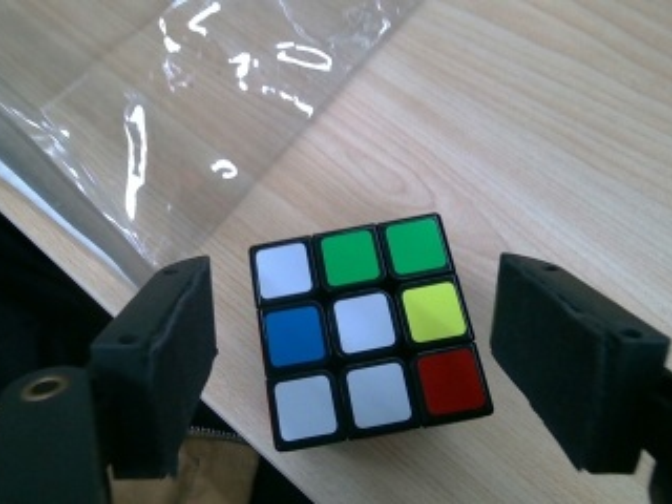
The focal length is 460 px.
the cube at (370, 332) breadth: 6 cm
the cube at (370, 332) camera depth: 13 cm
